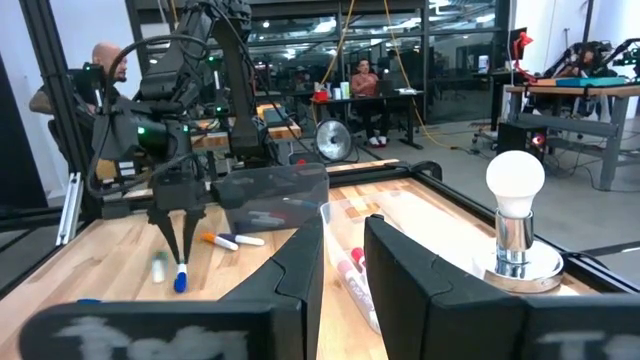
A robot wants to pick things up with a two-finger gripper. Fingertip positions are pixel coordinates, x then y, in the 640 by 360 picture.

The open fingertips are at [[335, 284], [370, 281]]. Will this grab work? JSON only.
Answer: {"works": true}

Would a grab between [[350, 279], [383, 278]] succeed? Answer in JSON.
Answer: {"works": false, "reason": "finger_hits_object"}

